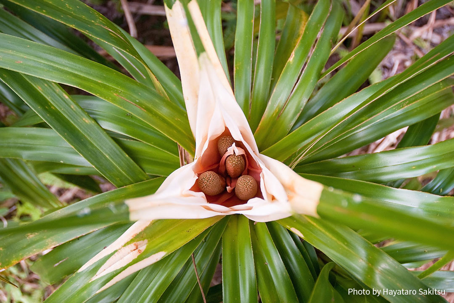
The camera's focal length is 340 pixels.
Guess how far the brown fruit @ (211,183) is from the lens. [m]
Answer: 0.349 m
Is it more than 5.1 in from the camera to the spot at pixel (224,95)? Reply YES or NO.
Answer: YES
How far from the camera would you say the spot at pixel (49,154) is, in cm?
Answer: 43.3 cm
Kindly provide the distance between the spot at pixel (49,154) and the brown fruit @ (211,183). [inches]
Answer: 9.0 in
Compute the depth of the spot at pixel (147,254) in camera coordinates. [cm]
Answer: 33.2 cm
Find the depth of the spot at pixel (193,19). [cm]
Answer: 26.7 cm
